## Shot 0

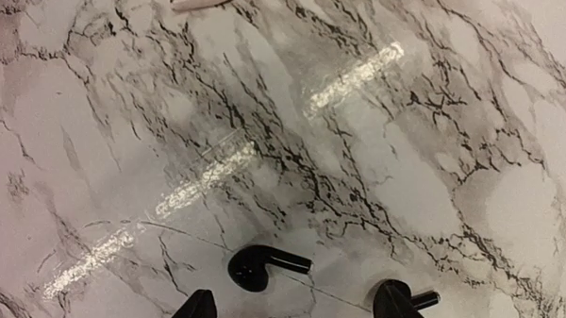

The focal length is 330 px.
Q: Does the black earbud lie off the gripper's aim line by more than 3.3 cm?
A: no
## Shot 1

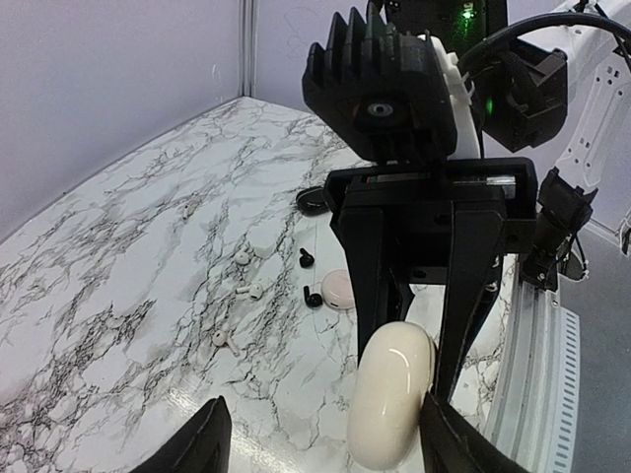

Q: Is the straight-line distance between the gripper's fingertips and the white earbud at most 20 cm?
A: no
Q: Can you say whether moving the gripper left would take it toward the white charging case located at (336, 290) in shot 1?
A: no
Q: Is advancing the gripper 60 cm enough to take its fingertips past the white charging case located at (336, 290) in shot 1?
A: yes
